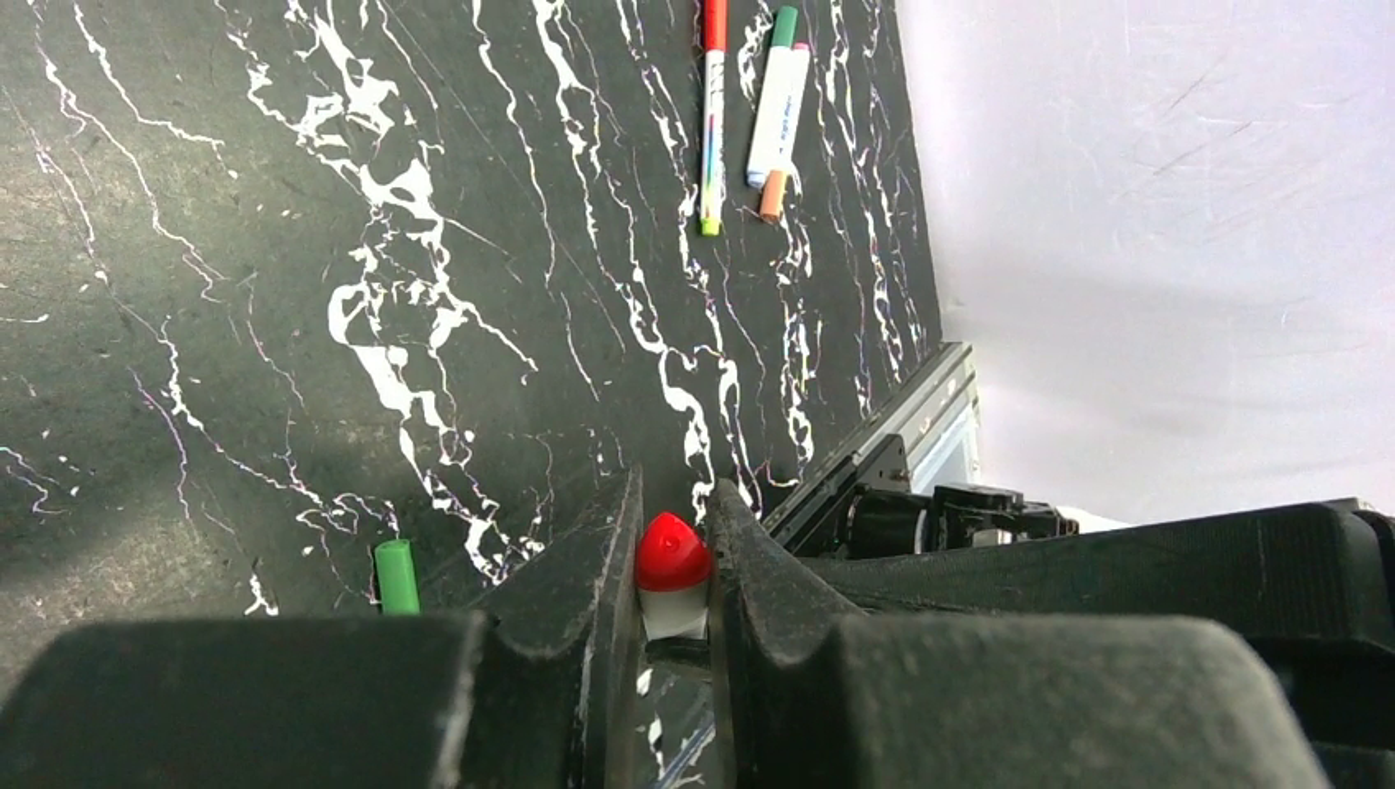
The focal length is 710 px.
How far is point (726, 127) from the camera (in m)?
0.410
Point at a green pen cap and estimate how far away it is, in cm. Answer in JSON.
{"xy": [393, 566], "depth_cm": 25.3}
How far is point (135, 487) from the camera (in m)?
0.199
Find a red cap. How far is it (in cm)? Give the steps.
Pixel: (670, 558)
Opposite edges: (673, 515), (673, 590)
Span in the image = 590 - 515 = 75 px
Real span ≈ 1.2 cm
Depth = focal length × real span / span in the image = 710 × 1.2 / 75 = 11.4 cm
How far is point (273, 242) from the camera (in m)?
0.226
